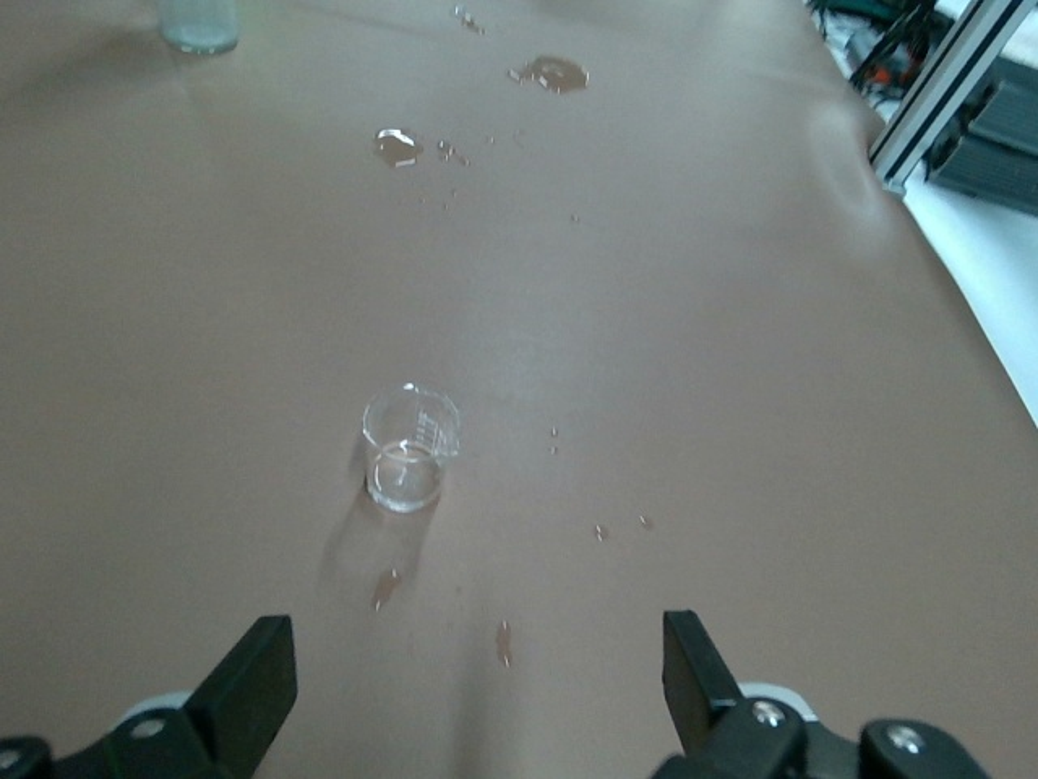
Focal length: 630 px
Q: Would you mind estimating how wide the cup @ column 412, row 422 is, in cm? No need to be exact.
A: Somewhere near 5 cm.
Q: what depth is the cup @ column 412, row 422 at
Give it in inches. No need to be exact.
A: It's about 15 in away.
